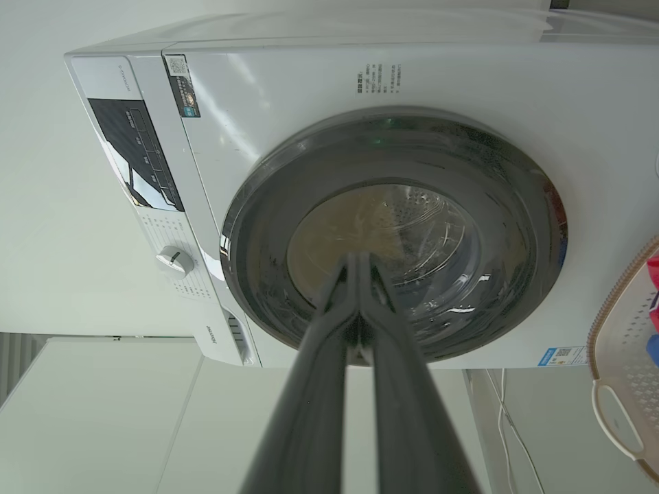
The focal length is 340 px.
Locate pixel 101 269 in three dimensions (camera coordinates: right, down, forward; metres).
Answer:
(-0.920, 0.092, 1.417)

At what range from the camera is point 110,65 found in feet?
1.244

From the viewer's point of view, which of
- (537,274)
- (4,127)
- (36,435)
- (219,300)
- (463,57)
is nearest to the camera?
(463,57)

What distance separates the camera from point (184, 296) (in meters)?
0.618

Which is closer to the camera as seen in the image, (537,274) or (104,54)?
(104,54)

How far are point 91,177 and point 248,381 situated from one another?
0.951 metres

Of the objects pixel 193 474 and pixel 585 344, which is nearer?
pixel 585 344

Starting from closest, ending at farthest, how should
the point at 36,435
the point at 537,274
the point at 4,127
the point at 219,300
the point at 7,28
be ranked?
the point at 537,274
the point at 219,300
the point at 7,28
the point at 4,127
the point at 36,435

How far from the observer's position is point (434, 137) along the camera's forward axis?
35.2 centimetres

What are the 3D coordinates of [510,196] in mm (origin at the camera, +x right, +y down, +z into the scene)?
(218, -61, 393)

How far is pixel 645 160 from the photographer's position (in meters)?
0.393

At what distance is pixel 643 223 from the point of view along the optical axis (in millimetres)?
452

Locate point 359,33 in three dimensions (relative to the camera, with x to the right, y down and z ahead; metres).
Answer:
(0.035, -0.257, 0.400)

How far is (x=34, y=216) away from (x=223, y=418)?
1012mm

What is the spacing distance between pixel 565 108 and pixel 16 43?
1.284m

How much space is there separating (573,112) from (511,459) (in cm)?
126.3

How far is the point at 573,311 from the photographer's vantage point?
22.64 inches

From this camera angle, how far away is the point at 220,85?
37.3cm

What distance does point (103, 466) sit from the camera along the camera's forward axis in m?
1.217

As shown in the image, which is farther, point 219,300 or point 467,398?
point 467,398

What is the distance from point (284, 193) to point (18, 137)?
1.148 m

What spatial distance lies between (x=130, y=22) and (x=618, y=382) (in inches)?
50.74

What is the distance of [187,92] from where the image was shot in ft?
1.249
